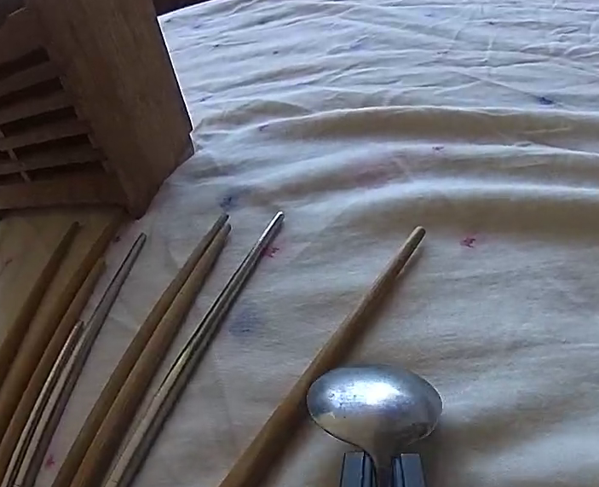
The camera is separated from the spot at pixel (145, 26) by 23.4cm.
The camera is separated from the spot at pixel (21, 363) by 19.5cm.
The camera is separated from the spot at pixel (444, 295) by 16.6cm.
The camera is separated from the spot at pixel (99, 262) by 22.9cm.
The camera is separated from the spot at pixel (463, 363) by 14.5cm.
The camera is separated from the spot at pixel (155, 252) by 22.4cm.
